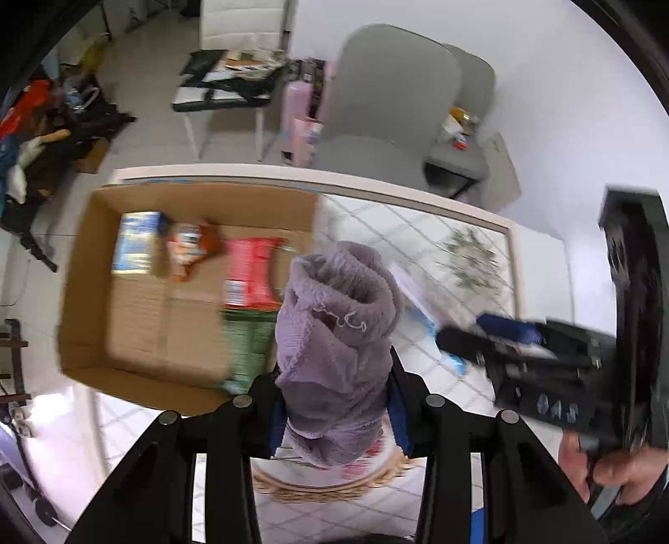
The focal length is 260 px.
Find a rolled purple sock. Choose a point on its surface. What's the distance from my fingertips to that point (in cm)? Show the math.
Where the fingertips would meet: at (336, 351), depth ~ 13.1 cm
Rolled purple sock: at (339, 330), depth ~ 8.9 cm
Ahead = object depth - fingertip depth = 8.9 - 13.1 = -4.2 cm
Right of the fingertips ~ 0.1 cm
Down from the fingertips ~ -1.9 cm
Straight-line distance = sqrt(ahead**2 + right**2 + down**2) = sqrt((-4.2)**2 + 0.1**2 + (-1.9)**2) = 4.6 cm
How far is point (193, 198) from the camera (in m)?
0.282
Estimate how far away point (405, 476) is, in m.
0.346
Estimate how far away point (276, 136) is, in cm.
123.0
